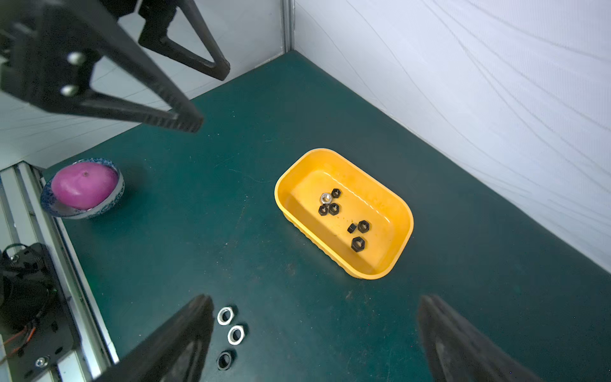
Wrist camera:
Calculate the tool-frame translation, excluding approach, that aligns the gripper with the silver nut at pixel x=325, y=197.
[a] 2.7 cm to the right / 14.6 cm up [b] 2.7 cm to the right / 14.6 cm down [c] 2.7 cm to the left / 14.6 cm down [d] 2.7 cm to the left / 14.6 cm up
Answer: b
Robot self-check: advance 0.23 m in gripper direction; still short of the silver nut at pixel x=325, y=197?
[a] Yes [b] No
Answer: a
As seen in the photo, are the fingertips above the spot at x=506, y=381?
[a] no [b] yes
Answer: b
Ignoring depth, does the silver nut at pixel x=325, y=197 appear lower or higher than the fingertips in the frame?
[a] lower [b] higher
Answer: b
